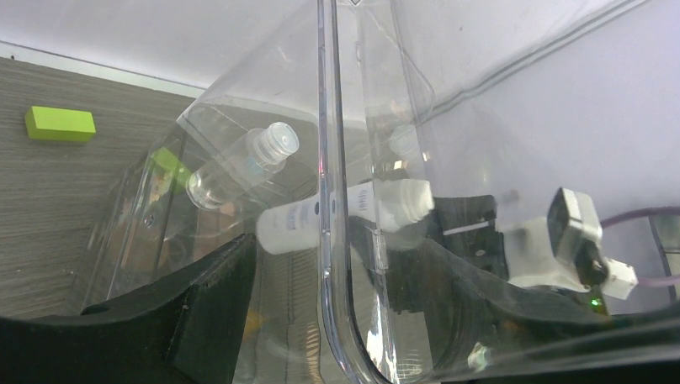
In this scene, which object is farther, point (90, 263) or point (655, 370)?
point (90, 263)

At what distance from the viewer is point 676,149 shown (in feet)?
2.350

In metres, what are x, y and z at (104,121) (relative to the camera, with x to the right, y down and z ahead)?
(-0.270, -0.081, 0.417)

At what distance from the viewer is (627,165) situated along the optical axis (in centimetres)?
76.0

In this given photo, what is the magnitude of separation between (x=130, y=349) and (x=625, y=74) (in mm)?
998

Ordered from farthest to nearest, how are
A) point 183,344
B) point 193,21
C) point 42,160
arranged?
point 193,21 > point 42,160 > point 183,344

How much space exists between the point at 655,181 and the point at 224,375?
3.049 feet

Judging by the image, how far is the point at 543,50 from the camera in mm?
862

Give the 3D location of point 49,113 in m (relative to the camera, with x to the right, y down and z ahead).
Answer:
(-0.282, -0.076, 0.352)

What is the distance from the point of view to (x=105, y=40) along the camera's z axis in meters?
0.423

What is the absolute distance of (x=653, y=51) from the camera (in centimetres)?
74.3

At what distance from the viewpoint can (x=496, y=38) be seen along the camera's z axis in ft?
2.485

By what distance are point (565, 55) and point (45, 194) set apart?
0.993 m

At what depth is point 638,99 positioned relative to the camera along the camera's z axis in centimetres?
75.3

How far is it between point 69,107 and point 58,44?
0.243 feet

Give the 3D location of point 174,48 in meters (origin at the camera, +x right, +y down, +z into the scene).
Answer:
(-0.215, -0.187, 0.473)

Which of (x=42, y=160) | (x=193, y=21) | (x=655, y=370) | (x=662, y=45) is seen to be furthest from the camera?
(x=662, y=45)

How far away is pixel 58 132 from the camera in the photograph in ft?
1.168

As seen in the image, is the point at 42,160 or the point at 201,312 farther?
the point at 42,160

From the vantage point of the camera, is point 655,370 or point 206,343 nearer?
point 655,370

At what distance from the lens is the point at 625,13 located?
0.774 meters

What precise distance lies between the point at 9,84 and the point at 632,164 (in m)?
1.023

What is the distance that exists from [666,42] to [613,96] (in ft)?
0.419
